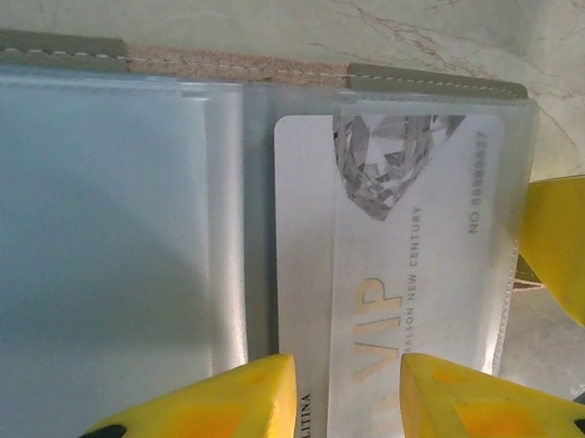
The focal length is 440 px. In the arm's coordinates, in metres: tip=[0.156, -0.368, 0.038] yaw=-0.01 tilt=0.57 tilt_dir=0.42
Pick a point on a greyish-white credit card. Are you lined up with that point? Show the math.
Greyish-white credit card: at (384, 196)
Where the gripper would land: (325, 354)
Offset right in the image ≈ 0.014 m
Offset up in the image ≈ 0.035 m
Image right, in the arm's axes = (cos(yaw), sin(yaw)) = (cos(-0.01), sin(-0.01)) = (1.000, -0.010)
Image up, in the arm's axes = (-sin(yaw), cos(yaw)) = (0.010, 1.000)
Move = offset right × image right + offset up × image up = 0.014 × (1.000, -0.010) + 0.035 × (0.010, 1.000) = (0.014, 0.035) m
New position = tip + move = (0.156, -0.368) + (0.014, 0.035) = (0.170, -0.333) m
Distance to move = √(0.014² + 0.035²) = 0.038 m
Lined up (within 0.02 m)? 0.038 ≥ 0.02, so no
